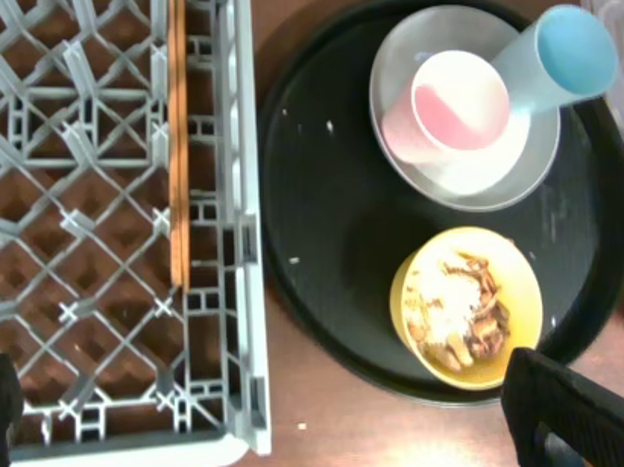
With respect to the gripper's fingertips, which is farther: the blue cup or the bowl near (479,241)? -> blue cup
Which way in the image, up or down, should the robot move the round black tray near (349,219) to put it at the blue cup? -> up
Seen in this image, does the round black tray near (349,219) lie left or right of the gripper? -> right
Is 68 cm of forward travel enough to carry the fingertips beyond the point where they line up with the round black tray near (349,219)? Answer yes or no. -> yes
